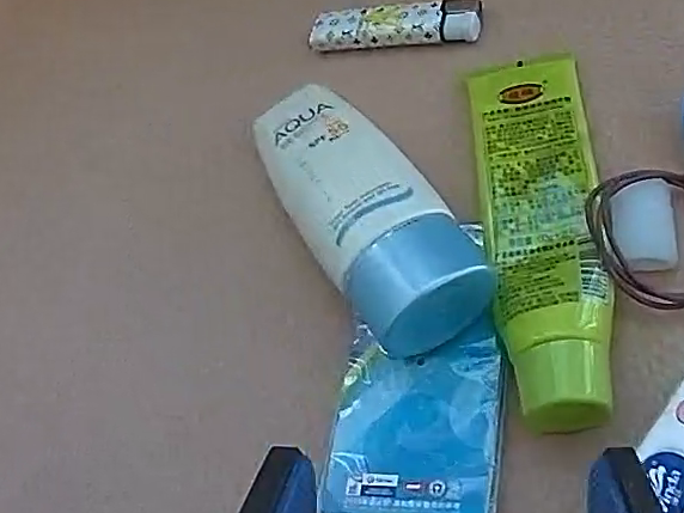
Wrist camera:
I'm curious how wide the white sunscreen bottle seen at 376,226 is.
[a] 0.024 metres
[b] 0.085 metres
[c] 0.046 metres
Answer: c
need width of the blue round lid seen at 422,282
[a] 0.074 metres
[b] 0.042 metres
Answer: b
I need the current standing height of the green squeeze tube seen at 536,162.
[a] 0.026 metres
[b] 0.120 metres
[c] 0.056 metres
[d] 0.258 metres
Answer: a
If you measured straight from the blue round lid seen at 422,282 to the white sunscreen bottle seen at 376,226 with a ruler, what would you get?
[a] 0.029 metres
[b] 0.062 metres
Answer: a
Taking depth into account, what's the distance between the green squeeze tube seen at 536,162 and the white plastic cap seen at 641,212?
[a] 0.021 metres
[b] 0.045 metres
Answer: b
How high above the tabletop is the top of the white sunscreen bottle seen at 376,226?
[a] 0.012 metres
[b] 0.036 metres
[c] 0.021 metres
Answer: b
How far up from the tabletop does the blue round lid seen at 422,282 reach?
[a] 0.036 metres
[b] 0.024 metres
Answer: a
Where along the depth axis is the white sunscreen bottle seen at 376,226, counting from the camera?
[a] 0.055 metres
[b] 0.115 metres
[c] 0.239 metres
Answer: c
